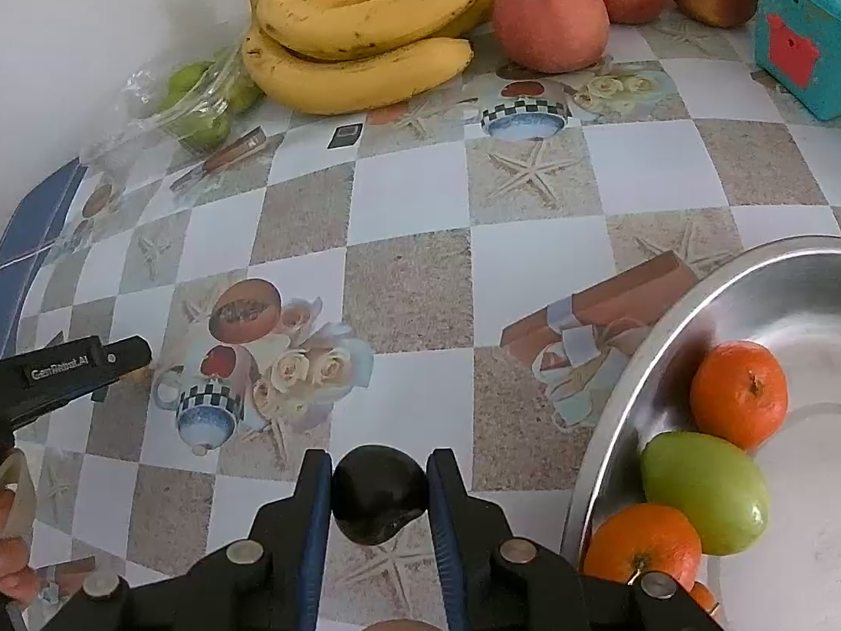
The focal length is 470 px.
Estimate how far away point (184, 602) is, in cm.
6.5
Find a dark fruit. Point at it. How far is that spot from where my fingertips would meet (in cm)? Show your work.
Where the fingertips would meet: at (377, 472), depth ≈ 12.9 cm
Dark fruit: at (377, 492), depth ≈ 11.5 cm
Ahead = object depth - fingertip depth = 11.5 - 12.9 = -1.4 cm
Right of the fingertips ≈ 0.0 cm
Down from the fingertips ≈ 0.1 cm
Total distance = √(ahead² + right² + down²) = √((-1.4)² + 0.0² + 0.1²) = 1.4 cm
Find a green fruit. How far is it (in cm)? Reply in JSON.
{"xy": [701, 474], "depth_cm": 12.0}
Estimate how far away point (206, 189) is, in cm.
32.8
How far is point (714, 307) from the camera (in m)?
0.14
